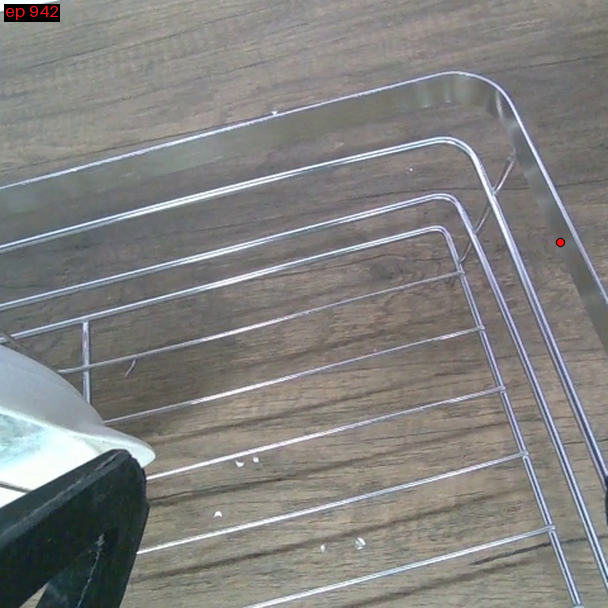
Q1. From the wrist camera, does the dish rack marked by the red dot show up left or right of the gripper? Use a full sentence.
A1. For alignment with the dish rack marked by the red dot, the direction of travel is right.

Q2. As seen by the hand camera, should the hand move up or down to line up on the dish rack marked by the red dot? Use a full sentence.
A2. Going by the hand-eye camera, the hand must shift toward the dish rack marked by the red dot up.

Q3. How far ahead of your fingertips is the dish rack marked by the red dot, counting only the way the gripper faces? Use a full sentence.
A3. Depth-wise, along the approach, the dish rack marked by the red dot lies in front of the fingers by 0.086 m.

